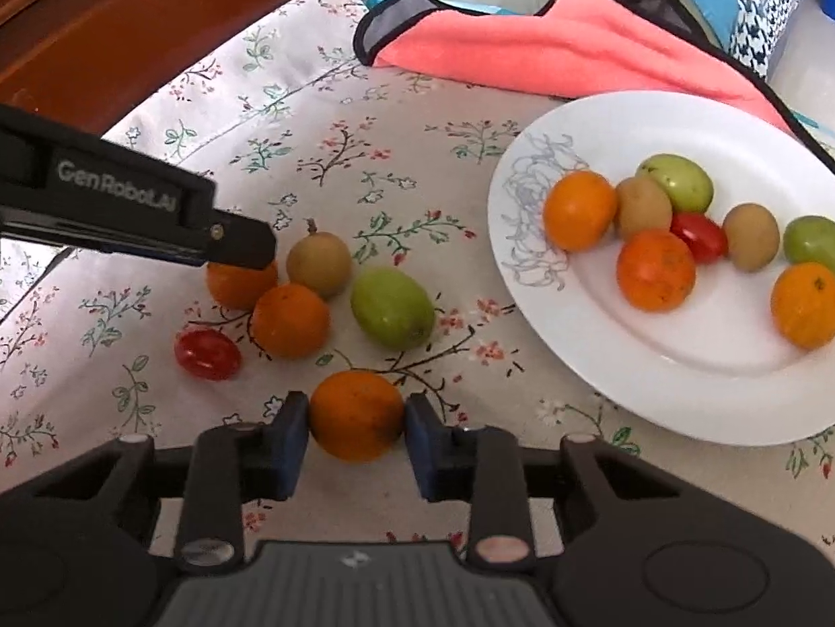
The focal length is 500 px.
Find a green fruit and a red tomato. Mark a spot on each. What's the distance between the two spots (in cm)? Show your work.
Green fruit: at (392, 306), depth ≈ 17.8 cm
Red tomato: at (205, 355), depth ≈ 19.7 cm
Gap across the image ≈ 7.7 cm
Depth gap = 19.7 − 17.8 = 1.9 cm
Distance = √(gap across the image² + depth gap²) = √(7.7² + 1.9²) = 7.9 cm
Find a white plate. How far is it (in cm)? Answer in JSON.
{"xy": [710, 370], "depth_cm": 14.7}
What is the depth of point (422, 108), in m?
0.290
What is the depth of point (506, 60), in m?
0.279
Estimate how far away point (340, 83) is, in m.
0.339
